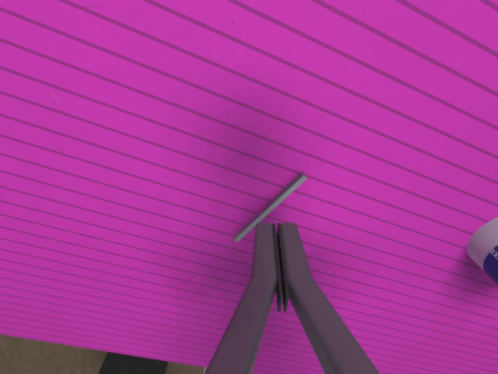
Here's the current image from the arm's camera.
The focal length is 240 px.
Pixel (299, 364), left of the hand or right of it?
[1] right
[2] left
1
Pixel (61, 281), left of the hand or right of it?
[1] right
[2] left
2
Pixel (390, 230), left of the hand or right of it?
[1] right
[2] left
1
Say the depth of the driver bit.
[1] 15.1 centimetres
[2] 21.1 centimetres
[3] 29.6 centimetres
1
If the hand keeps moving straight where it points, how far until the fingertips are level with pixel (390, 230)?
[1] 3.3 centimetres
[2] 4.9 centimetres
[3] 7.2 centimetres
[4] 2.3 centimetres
2
